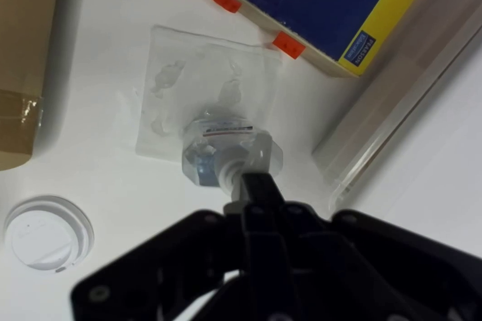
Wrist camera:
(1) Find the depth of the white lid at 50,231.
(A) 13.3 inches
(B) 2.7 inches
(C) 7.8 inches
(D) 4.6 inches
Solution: A
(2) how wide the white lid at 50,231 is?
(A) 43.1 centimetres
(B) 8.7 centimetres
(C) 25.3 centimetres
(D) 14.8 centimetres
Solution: B
